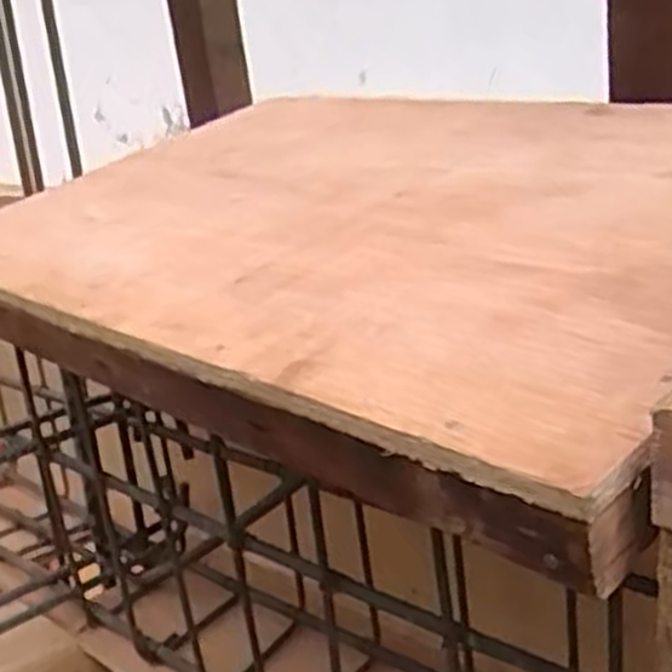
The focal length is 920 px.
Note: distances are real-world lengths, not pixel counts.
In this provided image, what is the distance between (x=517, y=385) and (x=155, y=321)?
0.742ft

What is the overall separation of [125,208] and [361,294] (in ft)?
1.06

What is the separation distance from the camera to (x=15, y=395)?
1.25 metres

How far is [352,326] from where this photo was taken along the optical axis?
1.443ft

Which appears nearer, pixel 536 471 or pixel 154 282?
pixel 536 471

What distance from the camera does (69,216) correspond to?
2.492 ft

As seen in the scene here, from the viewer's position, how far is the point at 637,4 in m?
0.73

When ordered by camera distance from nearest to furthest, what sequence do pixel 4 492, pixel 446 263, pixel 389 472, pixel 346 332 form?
1. pixel 389 472
2. pixel 346 332
3. pixel 446 263
4. pixel 4 492

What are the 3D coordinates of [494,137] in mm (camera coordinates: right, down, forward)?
(119, -148, 688)

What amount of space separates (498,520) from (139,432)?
0.74 m

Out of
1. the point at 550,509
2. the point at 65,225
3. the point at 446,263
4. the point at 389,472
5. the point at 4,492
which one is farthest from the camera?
the point at 4,492

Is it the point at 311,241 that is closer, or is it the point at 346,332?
the point at 346,332

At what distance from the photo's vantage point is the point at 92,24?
1.76 meters

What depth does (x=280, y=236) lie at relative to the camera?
57.7 centimetres

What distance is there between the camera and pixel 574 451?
12.09 inches

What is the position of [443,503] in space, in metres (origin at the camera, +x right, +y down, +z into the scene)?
(0.041, 0.064, 0.346)

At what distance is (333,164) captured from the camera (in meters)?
0.70

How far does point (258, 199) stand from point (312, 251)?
12.8 cm

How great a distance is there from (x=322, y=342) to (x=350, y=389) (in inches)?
2.11

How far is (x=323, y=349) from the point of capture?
42.7 cm

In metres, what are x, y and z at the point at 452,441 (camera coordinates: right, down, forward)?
(0.042, 0.038, 0.331)

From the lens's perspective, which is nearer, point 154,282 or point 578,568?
point 578,568

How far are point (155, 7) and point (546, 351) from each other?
1.47m
